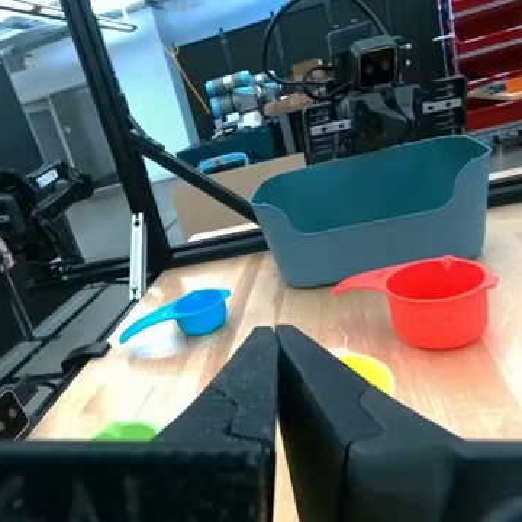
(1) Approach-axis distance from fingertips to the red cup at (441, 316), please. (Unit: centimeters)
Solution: About 24.4cm
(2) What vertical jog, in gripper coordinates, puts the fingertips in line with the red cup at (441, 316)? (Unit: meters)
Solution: Down by 0.116m
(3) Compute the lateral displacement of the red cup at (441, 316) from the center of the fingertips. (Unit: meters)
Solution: Right by 0.164m
